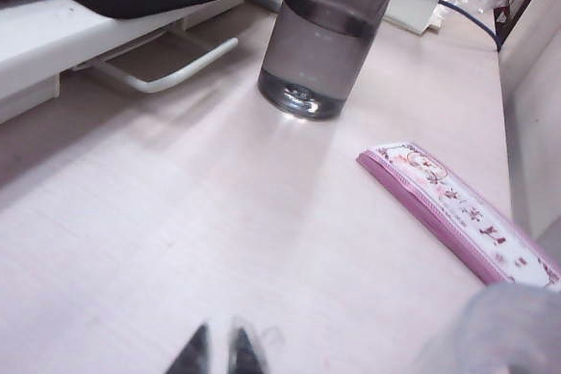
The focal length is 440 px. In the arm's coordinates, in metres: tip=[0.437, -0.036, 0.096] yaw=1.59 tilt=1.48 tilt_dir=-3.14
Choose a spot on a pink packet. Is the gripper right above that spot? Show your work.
Pink packet: at (455, 215)
Where the gripper would land: below the picture
Error right in the picture ≈ 0.143 m
Error up in the picture ≈ 0.145 m
Picture right, in the arm's axes = (cos(yaw), sin(yaw)) = (cos(1.59), sin(1.59)) = (-0.019, 1.000)
Picture up, in the arm's axes = (-sin(yaw), cos(yaw)) = (-1.000, -0.019)
Move = error right × picture right + error up × picture up = 0.143 × (-0.019, 1.000) + 0.145 × (-1.000, -0.019) = (-0.148, 0.140) m
Goal = tip + move = (0.437, -0.036) + (-0.148, 0.140) = (0.289, 0.104) m
Distance to move = √((-0.148)² + 0.140²) = 0.204 m
Lined up (within 0.02 m)? 0.204 ≥ 0.02, so no
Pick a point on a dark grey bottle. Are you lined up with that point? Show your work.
Dark grey bottle: at (330, 27)
Where the gripper would land: below the picture
Error right in the picture ≈ 0.050 m
Error up in the picture ≈ 0.229 m
Picture right, in the arm's axes = (cos(yaw), sin(yaw)) = (cos(1.59), sin(1.59)) = (-0.019, 1.000)
Picture up, in the arm's axes = (-sin(yaw), cos(yaw)) = (-1.000, -0.019)
Move = error right × picture right + error up × picture up = 0.050 × (-0.019, 1.000) + 0.229 × (-1.000, -0.019) = (-0.230, 0.046) m
Goal = tip + move = (0.437, -0.036) + (-0.230, 0.046) = (0.207, 0.010) m
Distance to move = √((-0.230)² + 0.046²) = 0.235 m
Lined up (within 0.02 m)? 0.235 ≥ 0.02, so no
